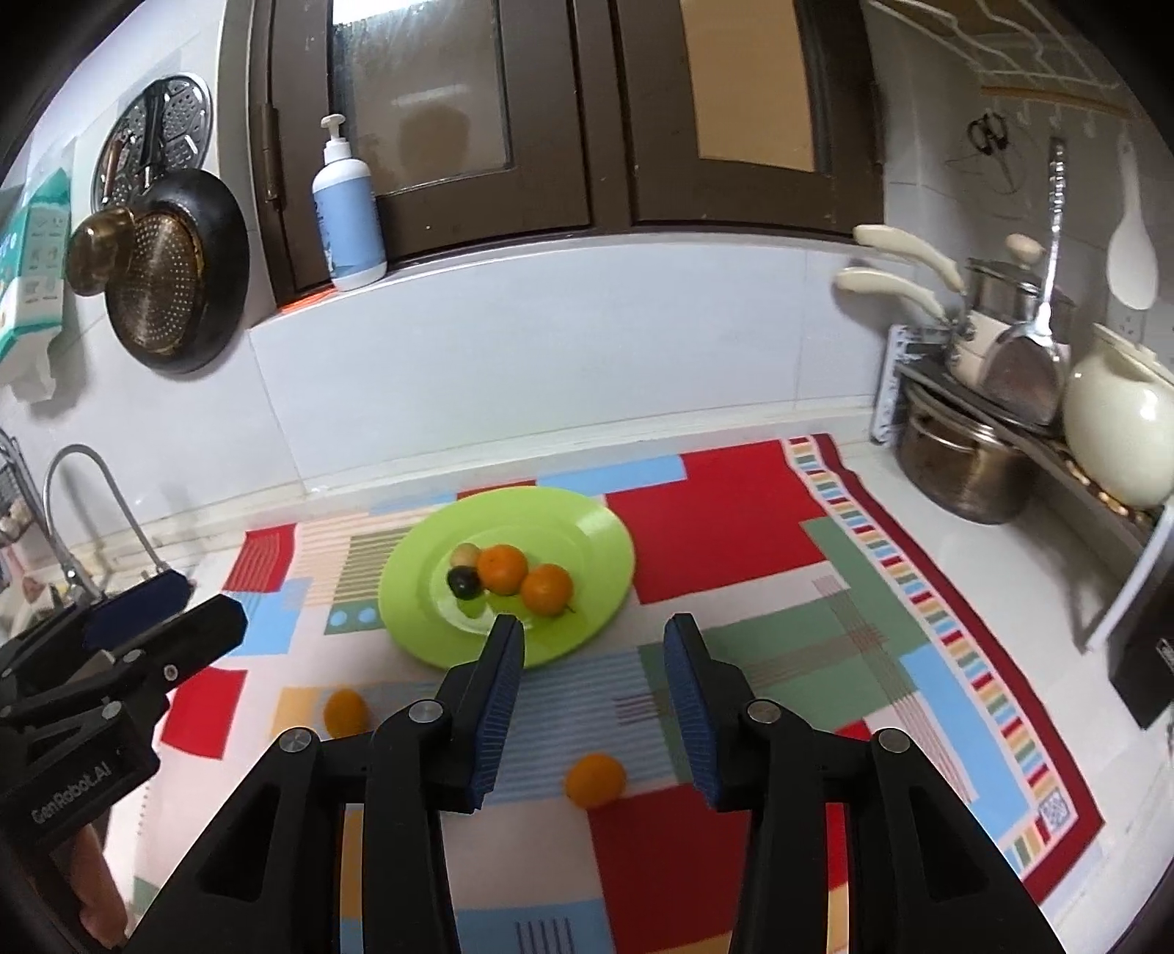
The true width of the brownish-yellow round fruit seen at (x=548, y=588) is 4.0cm.
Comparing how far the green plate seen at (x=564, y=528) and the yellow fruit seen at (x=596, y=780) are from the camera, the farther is the green plate.
